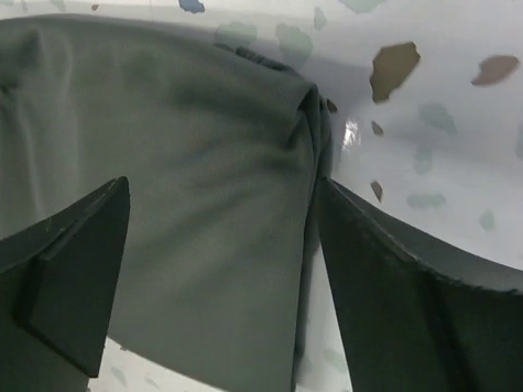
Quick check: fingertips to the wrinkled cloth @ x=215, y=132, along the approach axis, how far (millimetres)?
around 43 mm
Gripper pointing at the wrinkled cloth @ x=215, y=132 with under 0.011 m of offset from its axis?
no
